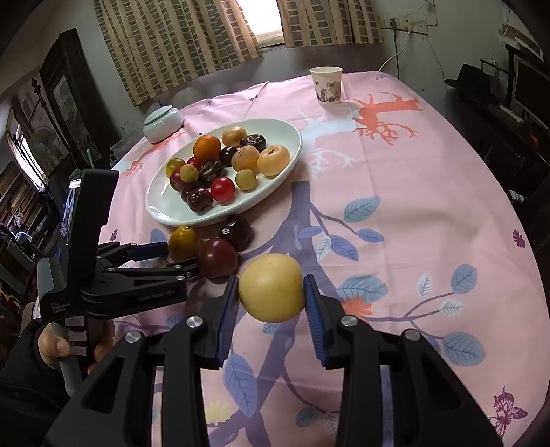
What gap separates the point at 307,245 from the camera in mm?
206

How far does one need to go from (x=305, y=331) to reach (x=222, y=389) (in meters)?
0.086

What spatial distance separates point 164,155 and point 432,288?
56.5 centimetres

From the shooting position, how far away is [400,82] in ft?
1.481

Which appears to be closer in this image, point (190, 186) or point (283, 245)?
point (283, 245)

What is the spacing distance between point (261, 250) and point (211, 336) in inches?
5.95

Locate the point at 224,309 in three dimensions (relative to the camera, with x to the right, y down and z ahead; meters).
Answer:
(-0.022, 0.037, 0.085)

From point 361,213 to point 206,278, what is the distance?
17.4 cm

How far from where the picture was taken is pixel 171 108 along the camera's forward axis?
0.553 metres

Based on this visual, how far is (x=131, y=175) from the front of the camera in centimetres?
46.4

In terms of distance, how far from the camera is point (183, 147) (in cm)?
37.7

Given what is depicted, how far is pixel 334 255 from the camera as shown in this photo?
192 millimetres

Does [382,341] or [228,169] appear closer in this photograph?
[382,341]

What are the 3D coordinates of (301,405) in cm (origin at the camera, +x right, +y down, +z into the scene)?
(1.9, 13.1, 11.4)

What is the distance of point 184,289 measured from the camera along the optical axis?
14.9cm

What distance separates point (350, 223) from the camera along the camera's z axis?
0.685ft

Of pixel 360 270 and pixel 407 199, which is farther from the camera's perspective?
pixel 407 199

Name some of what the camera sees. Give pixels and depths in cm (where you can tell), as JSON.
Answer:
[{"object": "pale lidded jar", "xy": [163, 122], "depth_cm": 53.6}, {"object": "white plate", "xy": [160, 211]}, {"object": "paper cup", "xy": [327, 83], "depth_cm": 37.6}, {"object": "pale yellow fruit", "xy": [272, 287], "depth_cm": 10.5}, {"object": "orange-yellow tomato", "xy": [183, 243], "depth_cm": 21.1}, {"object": "dark red plum", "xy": [217, 257], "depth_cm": 18.8}]
